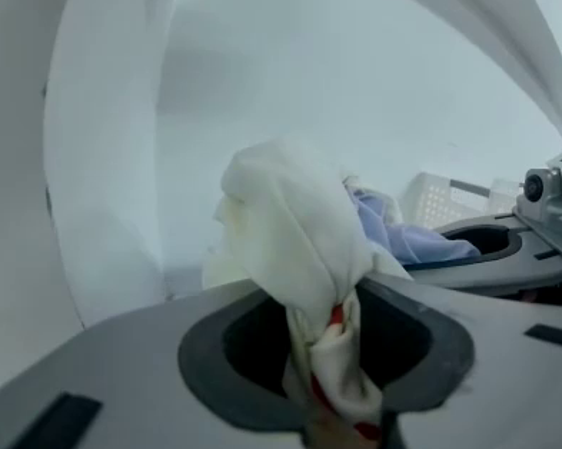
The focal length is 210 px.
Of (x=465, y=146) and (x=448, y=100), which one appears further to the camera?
(x=465, y=146)

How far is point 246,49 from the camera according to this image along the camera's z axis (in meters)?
0.197

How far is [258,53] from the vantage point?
202 mm

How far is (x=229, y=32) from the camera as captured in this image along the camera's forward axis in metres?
0.185

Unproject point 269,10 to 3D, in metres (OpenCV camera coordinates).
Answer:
(-0.023, -0.243, 0.173)

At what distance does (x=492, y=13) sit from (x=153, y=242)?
2.531 ft

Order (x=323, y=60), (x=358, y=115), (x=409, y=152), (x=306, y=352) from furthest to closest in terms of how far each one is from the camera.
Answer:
(x=409, y=152) > (x=358, y=115) > (x=323, y=60) > (x=306, y=352)

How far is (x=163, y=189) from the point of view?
0.271m

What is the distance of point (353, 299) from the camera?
0.310 feet

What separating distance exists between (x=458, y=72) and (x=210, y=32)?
43.0 centimetres

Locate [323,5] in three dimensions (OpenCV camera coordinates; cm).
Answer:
(4.4, -26.7, 17.5)

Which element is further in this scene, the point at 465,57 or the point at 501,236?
the point at 465,57

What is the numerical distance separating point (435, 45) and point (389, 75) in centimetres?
12.1

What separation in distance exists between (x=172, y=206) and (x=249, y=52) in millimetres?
219

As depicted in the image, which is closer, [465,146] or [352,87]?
[352,87]

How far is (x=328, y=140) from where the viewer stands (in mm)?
280

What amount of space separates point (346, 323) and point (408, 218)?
37.9 centimetres

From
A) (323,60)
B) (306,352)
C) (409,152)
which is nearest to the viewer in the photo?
(306,352)

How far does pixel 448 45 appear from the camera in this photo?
21.9 centimetres

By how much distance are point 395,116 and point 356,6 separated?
0.583 feet

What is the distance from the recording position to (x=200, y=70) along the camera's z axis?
21.0 cm

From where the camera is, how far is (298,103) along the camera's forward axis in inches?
9.64

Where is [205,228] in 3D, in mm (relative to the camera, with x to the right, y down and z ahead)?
(-106, 7, 306)
